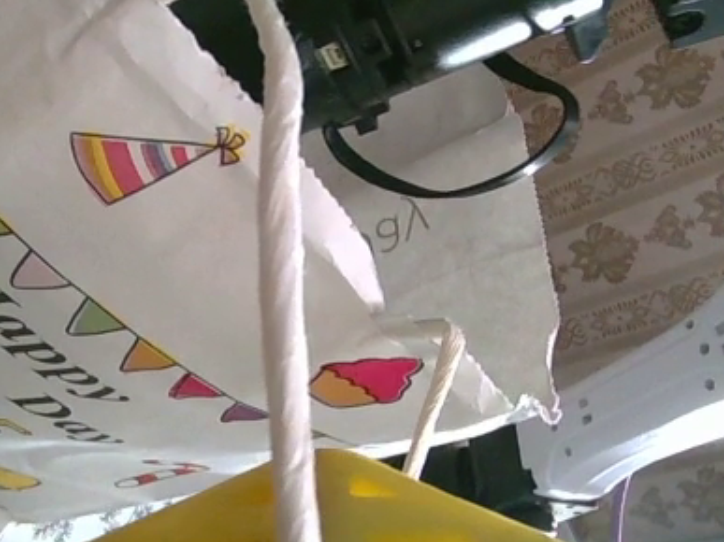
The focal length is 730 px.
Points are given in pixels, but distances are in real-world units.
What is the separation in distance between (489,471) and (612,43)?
0.469m

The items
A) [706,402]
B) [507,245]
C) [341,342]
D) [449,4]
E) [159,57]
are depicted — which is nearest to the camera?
[159,57]

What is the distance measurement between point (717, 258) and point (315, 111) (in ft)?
2.254

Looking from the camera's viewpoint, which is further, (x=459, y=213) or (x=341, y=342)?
(x=459, y=213)

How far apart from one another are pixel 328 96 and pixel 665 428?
12.36 inches

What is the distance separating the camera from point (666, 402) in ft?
1.334

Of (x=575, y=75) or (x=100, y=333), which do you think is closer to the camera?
(x=100, y=333)

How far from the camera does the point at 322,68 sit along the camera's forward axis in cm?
17.5

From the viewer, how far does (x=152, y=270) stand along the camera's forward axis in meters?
0.126

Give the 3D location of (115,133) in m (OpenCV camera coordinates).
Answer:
(-0.037, -0.020, 0.105)

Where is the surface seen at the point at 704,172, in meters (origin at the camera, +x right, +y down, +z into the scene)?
(0.341, -0.099, 0.749)

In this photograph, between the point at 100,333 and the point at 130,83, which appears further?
the point at 100,333

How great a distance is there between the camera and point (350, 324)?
136 millimetres

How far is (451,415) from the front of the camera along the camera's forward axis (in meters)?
0.166

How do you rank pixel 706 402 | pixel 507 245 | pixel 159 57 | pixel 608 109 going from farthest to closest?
pixel 608 109 → pixel 706 402 → pixel 507 245 → pixel 159 57

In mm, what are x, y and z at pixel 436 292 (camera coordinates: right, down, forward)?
(25, 7, 248)

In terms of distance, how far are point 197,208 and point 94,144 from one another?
1.9 cm

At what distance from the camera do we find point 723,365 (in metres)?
0.377

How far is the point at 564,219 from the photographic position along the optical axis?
81.6 cm

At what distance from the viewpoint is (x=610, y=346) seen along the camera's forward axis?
2.715 feet

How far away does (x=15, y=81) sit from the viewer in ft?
0.325

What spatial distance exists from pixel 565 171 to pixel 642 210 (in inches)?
3.44

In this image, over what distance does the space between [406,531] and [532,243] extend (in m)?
0.173
